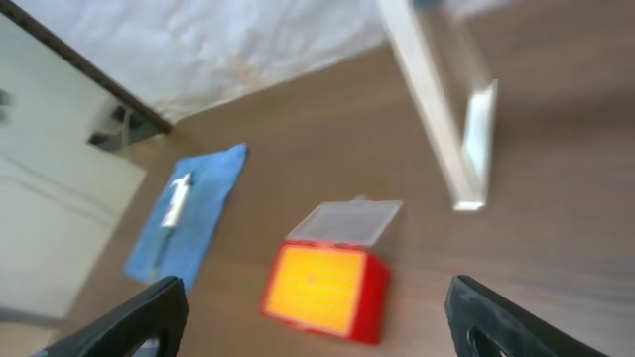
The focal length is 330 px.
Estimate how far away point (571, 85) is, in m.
0.347
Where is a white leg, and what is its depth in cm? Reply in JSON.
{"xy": [461, 154], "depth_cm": 30.1}
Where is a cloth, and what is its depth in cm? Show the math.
Position in the image: (214, 168)
Endpoints: (158, 279), (209, 155)
Apparent span = sqrt((209 - 158)^2 + (279 - 155)^2) = 134 px
Actual span ≈ 29.8 cm
Distance = focal length * actual span / apparent span = 330 * 29.8 / 134 = 73.4 cm
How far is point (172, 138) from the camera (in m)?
1.027
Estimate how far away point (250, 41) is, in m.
0.694
